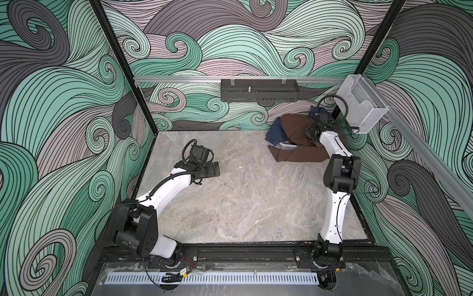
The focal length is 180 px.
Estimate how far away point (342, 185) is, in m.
0.63
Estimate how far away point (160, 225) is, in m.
0.84
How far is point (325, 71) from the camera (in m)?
0.97
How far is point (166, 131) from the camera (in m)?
1.26
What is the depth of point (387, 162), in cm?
79.8
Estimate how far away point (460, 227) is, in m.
0.54
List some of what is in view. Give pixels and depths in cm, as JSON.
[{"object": "white slotted cable duct", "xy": [110, 278], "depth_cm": 70.8}]
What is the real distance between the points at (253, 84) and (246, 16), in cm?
30.8
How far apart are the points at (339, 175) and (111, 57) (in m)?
1.10
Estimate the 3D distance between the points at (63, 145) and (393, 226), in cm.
130.7
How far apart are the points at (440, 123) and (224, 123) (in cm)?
100.1
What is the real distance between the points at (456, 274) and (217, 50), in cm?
120.3
